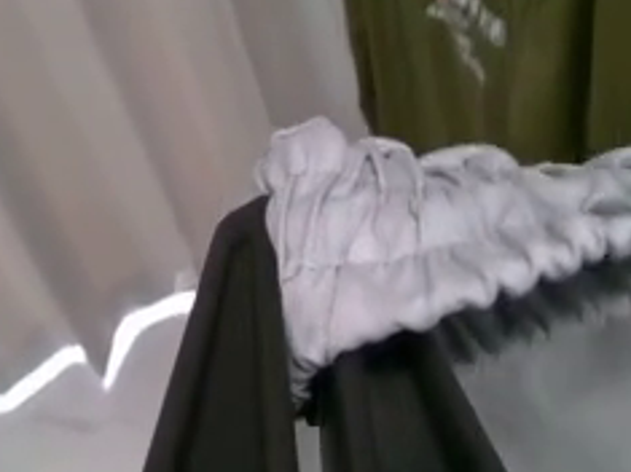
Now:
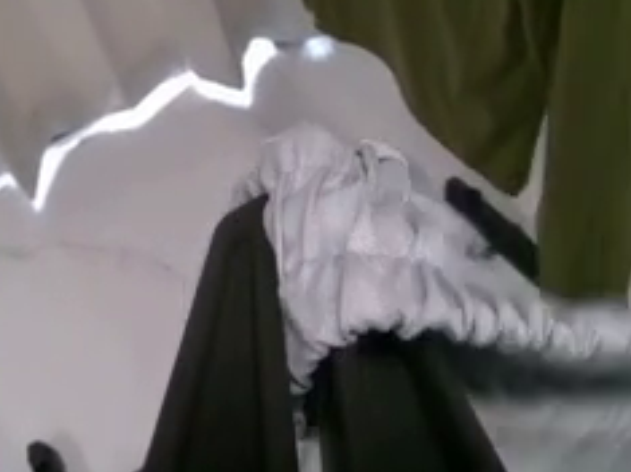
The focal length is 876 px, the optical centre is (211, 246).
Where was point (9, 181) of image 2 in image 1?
[80, 357]
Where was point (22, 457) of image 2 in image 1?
out of view
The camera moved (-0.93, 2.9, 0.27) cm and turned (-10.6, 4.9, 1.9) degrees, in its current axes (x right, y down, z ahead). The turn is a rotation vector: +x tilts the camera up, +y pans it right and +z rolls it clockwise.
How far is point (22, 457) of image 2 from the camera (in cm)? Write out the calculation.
In image 1: out of view, so can't triangulate
Depth by eye: about 123.2 cm
